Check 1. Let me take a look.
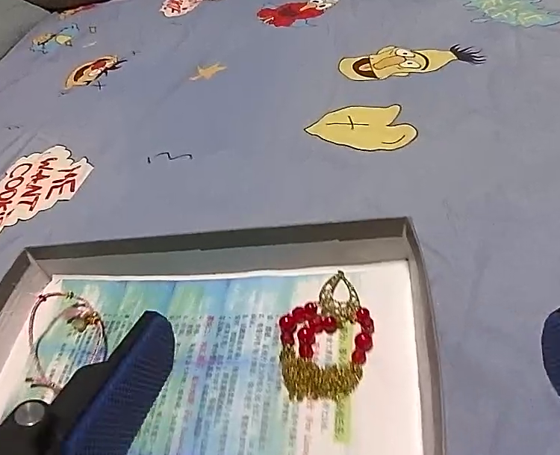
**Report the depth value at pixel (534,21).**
19.4 inches

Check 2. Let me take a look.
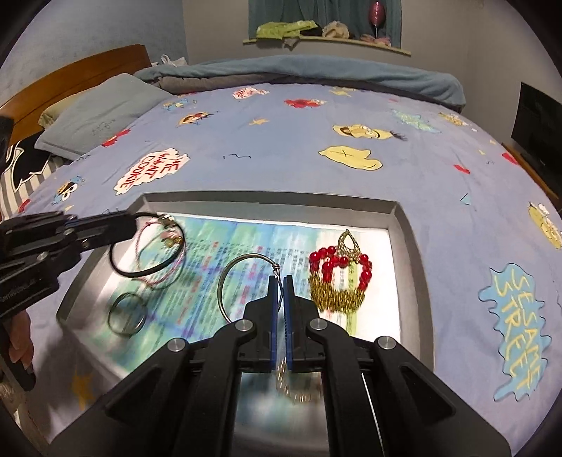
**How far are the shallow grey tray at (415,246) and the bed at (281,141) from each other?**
12.1 inches

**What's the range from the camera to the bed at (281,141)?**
14.6 inches

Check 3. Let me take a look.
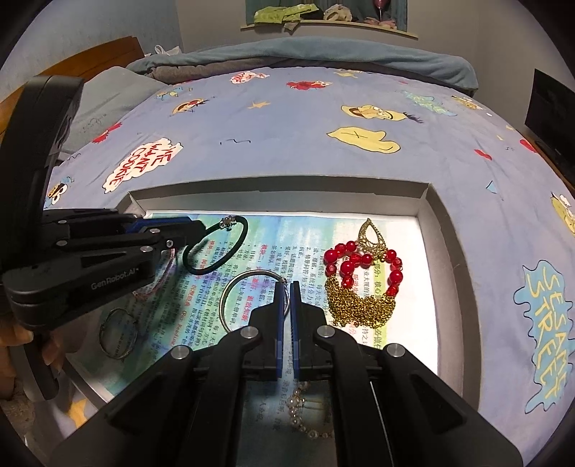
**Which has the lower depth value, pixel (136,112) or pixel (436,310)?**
pixel (436,310)

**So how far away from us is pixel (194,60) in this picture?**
30.6 inches

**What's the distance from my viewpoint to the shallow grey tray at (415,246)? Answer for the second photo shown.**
5.5 inches

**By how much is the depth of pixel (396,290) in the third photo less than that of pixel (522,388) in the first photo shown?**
2.5 inches

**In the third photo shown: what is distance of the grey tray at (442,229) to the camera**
4.8 inches

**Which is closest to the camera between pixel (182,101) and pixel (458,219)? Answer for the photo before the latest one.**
pixel (458,219)

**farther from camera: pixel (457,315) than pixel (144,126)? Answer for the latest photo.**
no

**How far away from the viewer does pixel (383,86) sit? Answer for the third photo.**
19.7 inches

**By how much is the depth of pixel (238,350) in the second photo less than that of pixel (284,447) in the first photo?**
5.5 inches

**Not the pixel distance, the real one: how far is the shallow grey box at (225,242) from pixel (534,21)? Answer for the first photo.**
19.8 inches

